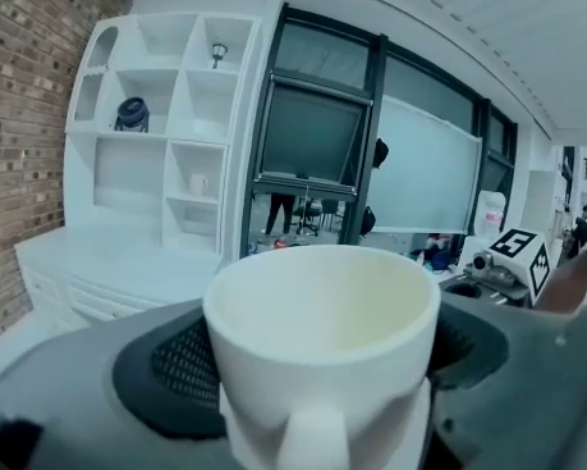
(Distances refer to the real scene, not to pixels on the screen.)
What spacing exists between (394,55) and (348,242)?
188.9 cm

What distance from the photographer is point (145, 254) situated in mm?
773

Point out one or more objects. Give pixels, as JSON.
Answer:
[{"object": "white cup", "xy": [322, 340]}]

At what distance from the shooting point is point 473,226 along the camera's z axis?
70.00 inches

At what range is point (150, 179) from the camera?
3.292ft

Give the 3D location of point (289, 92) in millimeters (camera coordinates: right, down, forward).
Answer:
(-52, -1118, 1279)

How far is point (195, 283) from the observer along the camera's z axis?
2.202 ft

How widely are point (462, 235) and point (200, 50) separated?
9.959ft

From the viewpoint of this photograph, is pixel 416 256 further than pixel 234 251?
Yes

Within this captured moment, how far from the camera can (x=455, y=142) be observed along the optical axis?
1538 millimetres

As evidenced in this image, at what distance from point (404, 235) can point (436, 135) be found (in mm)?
1137

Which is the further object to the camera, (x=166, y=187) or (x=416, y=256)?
(x=416, y=256)

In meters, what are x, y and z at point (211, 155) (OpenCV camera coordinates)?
(-0.457, -0.421, 0.966)

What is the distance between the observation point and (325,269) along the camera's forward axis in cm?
11.6

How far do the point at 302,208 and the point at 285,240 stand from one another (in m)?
0.33

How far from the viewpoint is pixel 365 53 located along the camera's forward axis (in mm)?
1253

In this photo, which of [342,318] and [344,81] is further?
[344,81]

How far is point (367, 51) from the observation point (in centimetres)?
124.8
